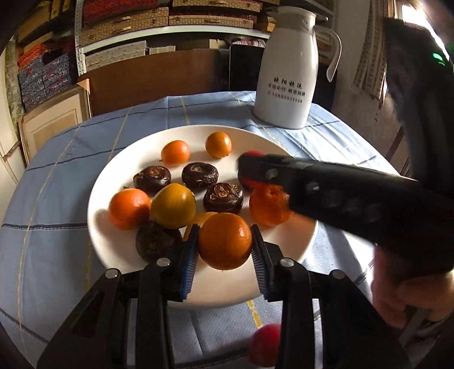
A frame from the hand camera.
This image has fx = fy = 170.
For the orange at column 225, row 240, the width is 1.3 in.
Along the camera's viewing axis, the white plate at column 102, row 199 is 6.3 in out.
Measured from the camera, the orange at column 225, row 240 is 3.7 in away.
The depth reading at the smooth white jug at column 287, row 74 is 11.3 in.
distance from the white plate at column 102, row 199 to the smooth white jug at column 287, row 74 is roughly 15.0 in
